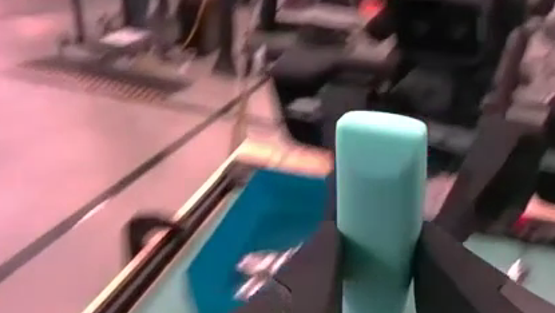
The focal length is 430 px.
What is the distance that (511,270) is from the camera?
1.703 ft

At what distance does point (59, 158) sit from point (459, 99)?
2624mm

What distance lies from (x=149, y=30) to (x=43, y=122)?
5.355 ft

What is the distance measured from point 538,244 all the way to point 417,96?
1.588 feet

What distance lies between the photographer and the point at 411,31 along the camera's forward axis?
203mm

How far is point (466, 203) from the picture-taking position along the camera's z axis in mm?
169

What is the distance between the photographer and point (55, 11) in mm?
5022

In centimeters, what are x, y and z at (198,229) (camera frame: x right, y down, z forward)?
(-10.1, 9.7, 58.9)

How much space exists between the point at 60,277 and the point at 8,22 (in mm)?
3876

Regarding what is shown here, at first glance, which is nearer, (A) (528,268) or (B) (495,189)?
(B) (495,189)

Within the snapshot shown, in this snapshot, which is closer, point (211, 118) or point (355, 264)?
point (355, 264)

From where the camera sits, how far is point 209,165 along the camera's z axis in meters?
2.483

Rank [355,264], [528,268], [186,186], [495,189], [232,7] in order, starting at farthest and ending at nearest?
[232,7] > [186,186] > [528,268] > [495,189] > [355,264]

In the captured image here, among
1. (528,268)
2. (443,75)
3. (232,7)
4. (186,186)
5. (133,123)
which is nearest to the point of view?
(443,75)

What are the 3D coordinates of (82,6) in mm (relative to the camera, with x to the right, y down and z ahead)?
(-1739, -1357, 4205)

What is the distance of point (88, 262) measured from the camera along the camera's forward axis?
5.860 feet

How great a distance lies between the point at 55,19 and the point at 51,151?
2.913 metres

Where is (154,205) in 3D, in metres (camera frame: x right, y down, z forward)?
(-0.569, 0.232, 2.134)

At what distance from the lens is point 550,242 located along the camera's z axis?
564 mm

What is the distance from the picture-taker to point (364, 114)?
9.1 centimetres

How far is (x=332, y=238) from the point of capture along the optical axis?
0.093 m

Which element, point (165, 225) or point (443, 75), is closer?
point (443, 75)

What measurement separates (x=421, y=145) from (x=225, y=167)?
639 mm
